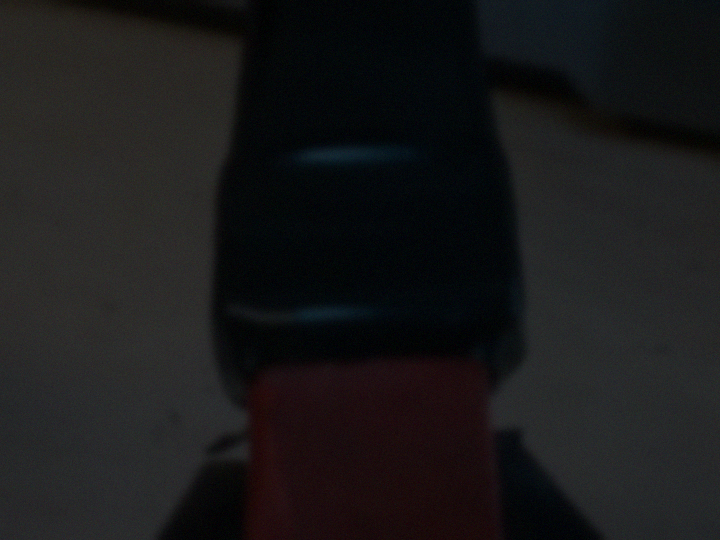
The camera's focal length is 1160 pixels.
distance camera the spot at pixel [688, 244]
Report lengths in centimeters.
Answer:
28.3
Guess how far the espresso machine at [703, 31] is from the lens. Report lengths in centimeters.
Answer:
25.0
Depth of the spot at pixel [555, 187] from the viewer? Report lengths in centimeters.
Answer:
28.8
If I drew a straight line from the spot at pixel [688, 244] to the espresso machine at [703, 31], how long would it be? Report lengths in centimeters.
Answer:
5.6
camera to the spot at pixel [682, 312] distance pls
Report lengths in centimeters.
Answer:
27.5
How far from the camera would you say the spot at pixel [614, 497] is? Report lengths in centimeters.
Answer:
25.7
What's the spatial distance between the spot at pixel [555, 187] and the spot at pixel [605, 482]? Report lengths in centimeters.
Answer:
7.4
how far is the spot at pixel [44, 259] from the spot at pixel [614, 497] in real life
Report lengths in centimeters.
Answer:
14.3
